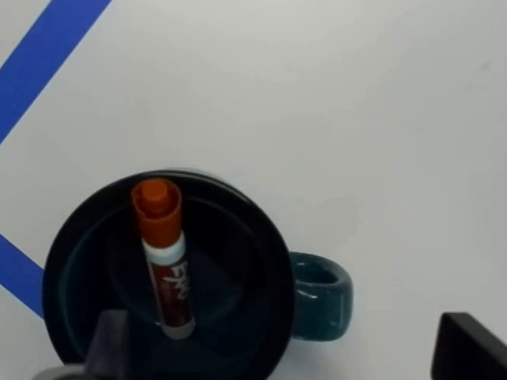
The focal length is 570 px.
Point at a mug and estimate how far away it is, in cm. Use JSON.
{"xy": [272, 293], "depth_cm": 22.1}
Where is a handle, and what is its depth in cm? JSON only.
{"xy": [325, 290], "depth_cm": 24.0}
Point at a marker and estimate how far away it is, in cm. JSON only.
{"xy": [155, 194], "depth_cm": 20.2}
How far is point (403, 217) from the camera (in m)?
0.31
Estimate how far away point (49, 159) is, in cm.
31.7
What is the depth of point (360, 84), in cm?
29.3
